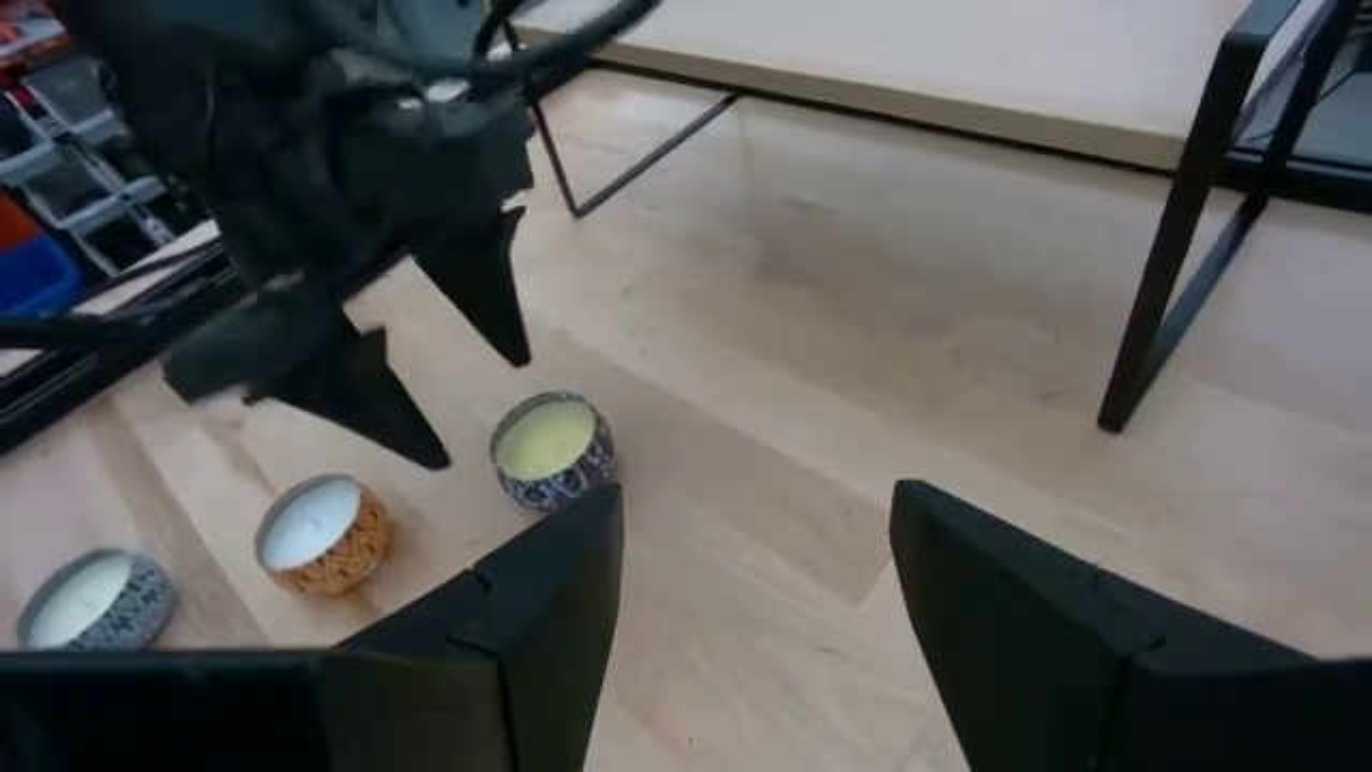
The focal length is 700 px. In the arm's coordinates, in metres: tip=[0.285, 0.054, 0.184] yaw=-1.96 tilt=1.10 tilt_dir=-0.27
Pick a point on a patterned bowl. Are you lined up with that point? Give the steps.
Patterned bowl: pixel (549, 440)
Going straight down, the gripper lands: below the picture
Gap right in the picture: about -0.124 m
Gap up in the picture: about 0.161 m
Picture right, in the arm's axes = (cos(yaw), sin(yaw)) = (cos(-1.96), sin(-1.96)) = (-0.379, -0.925)
Picture up, in the arm's axes = (-sin(yaw), cos(yaw)) = (0.925, -0.379)
Move = gap right * picture right + gap up * picture up = -0.124 * (-0.379, -0.925) + 0.161 * (0.925, -0.379) = (0.196, 0.054) m
Target = tip + move = (0.285, 0.054) + (0.196, 0.054) = (0.481, 0.108) m
Distance to move = sqrt(0.196^2 + 0.054^2) = 0.203 m
Lined up (within 0.02 m)? 0.203 >= 0.02, so no
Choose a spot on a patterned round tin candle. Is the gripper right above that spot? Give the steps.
Patterned round tin candle: pixel (101, 607)
Going straight down, the gripper lands: below the picture
Gap right in the picture: about -0.349 m
Gap up in the picture: about 0.088 m
Picture right, in the arm's axes = (cos(yaw), sin(yaw)) = (cos(-1.96), sin(-1.96)) = (-0.379, -0.925)
Picture up, in the arm's axes = (-sin(yaw), cos(yaw)) = (0.925, -0.379)
Move = gap right * picture right + gap up * picture up = -0.349 * (-0.379, -0.925) + 0.088 * (0.925, -0.379) = (0.214, 0.289) m
Target = tip + move = (0.285, 0.054) + (0.214, 0.289) = (0.499, 0.343) m
Distance to move = sqrt(0.214^2 + 0.289^2) = 0.360 m
Lined up (within 0.02 m)? 0.360 >= 0.02, so no
